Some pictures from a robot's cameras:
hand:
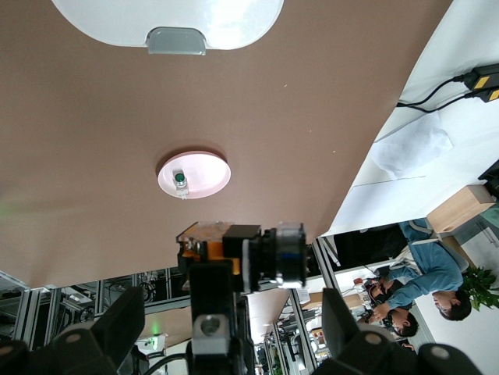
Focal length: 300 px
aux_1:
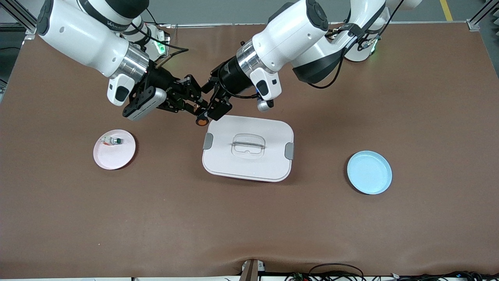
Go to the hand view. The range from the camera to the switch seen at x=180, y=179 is 0.760 m.
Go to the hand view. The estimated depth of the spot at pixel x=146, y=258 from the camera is 1.120 m.
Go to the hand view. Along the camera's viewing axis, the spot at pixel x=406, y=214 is 1.332 m out.
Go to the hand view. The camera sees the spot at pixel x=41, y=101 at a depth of 0.527 m.
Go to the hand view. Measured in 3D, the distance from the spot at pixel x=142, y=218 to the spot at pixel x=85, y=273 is 0.443 m.
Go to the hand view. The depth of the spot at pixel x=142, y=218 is 0.896 m.
